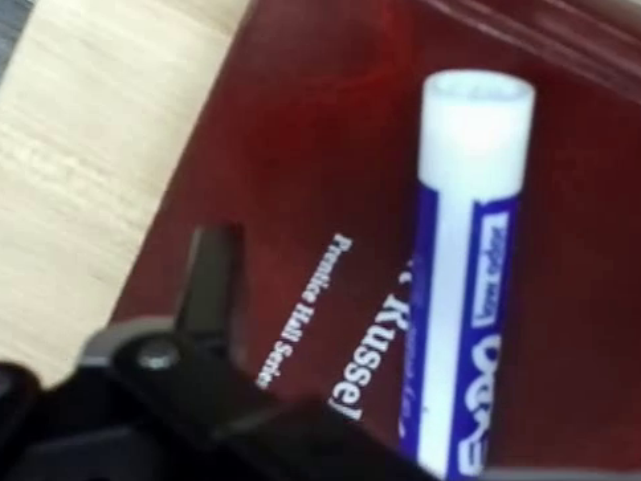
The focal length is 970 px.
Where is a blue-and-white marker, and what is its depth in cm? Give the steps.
Position in the image: (477, 104)
Edge pixels: (413, 269), (506, 282)
Size in pixels = √((506 - 413)² + (282 - 269)²) = 94 px
True size ≈ 1.7 cm
Depth = focal length × true size / size in pixels = 970 × 1.7 / 94 = 17.5 cm
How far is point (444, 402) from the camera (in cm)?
17.9
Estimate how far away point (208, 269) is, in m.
0.139
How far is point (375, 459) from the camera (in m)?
0.090
